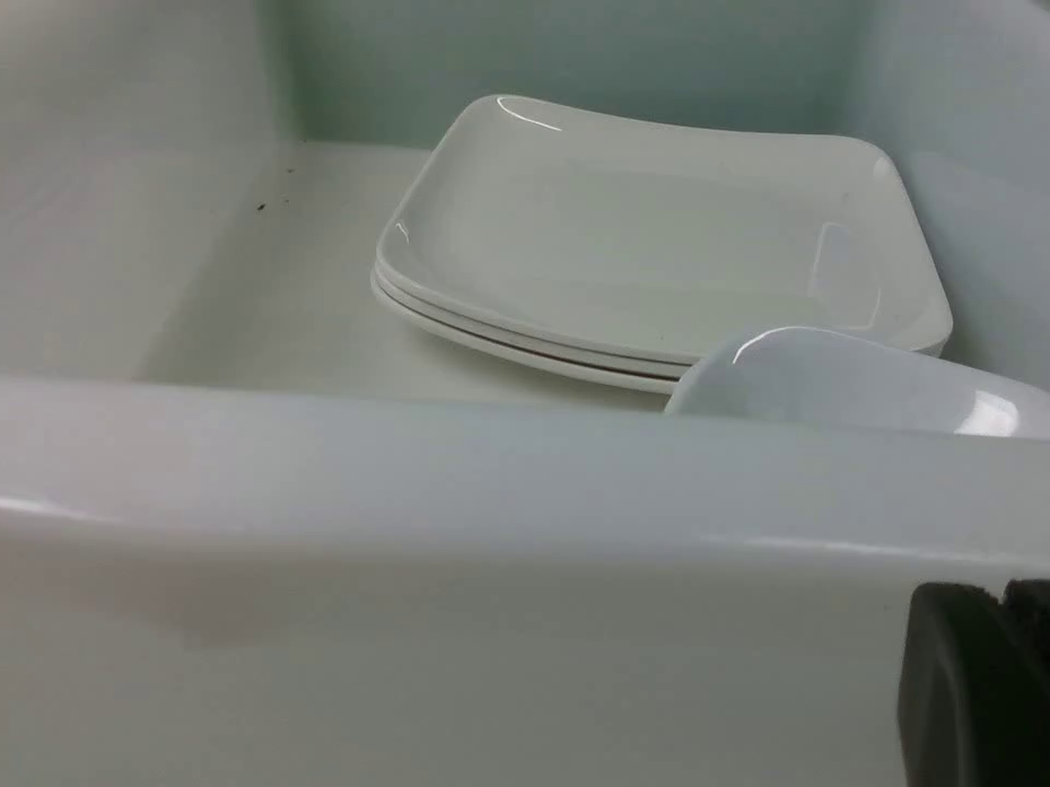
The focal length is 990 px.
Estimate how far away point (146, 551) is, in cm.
12.6
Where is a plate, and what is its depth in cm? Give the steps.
Pixel: (620, 236)
Edge pixels: (400, 205), (935, 272)
Apparent size = sqrt((935 - 400)**2 + (272 - 205)**2) = 539 px
Actual size ~ 22.9 cm
Depth = focal length * actual size / apparent size = 990 * 22.9 / 539 = 42.1 cm
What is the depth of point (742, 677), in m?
0.140
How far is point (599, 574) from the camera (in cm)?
12.8
